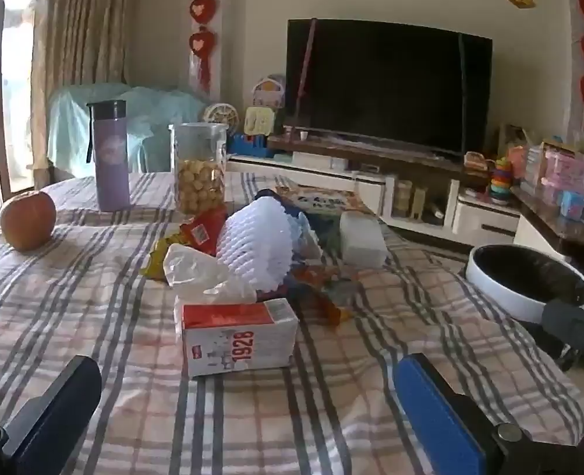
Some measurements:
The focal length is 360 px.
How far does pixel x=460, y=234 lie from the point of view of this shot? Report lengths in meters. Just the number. 1.777
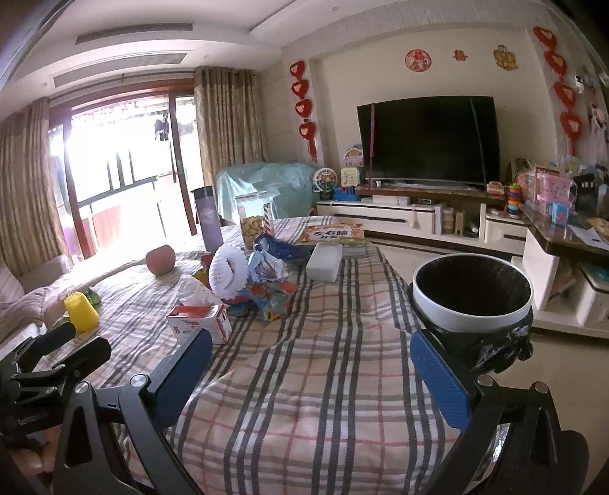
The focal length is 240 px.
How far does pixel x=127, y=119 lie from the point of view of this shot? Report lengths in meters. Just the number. 2.436
